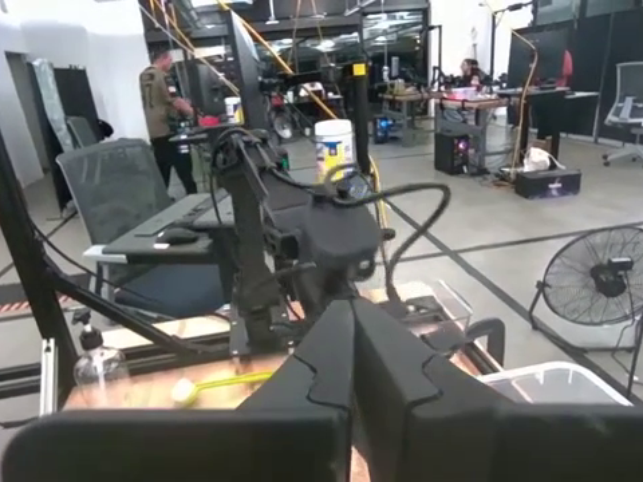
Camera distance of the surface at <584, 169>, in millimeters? 4927
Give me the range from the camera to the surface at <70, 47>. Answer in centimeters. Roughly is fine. 522
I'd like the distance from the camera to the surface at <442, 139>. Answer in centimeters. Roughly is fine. 528
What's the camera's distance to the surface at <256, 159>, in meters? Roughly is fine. 0.56
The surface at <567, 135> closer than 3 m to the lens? no
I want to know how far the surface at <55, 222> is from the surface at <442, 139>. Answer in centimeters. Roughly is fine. 454
